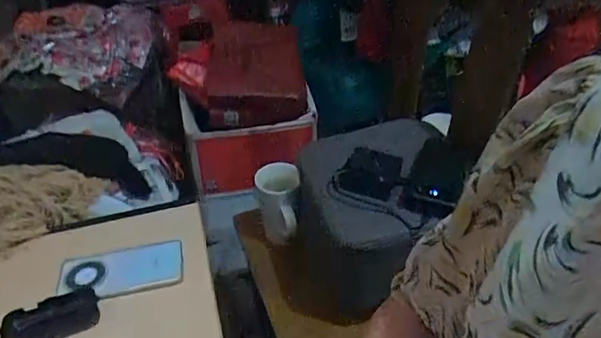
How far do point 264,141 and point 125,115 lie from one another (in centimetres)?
40.1

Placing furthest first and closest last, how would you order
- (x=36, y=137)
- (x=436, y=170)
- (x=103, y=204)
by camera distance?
(x=36, y=137)
(x=103, y=204)
(x=436, y=170)

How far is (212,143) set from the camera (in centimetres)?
129.9

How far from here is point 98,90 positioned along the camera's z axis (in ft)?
4.280

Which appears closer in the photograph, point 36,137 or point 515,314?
point 515,314

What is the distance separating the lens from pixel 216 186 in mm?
1353

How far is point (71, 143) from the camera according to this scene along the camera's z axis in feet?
3.695

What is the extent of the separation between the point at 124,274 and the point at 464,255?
0.463 meters

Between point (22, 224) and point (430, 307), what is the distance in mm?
613

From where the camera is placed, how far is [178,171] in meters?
1.254

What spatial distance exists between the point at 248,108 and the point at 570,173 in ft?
3.940

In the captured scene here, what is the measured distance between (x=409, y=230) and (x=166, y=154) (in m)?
0.739

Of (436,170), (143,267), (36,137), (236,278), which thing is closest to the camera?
(143,267)

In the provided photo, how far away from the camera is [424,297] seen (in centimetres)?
40.7

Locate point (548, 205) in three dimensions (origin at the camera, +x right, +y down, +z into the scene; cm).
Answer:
(14.0, 2.1, 27.6)

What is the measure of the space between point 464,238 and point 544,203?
3.47 inches

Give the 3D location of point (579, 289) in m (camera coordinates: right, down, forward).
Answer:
(0.149, 0.064, 0.261)

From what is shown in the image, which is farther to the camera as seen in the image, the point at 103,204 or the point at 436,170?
the point at 103,204

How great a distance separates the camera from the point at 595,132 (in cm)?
26.8

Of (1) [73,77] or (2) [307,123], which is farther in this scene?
(2) [307,123]

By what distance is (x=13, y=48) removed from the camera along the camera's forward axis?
1.244 meters

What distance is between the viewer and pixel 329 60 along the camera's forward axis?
4.265 feet

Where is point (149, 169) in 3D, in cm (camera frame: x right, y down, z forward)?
(-34.4, 0.1, 111.9)
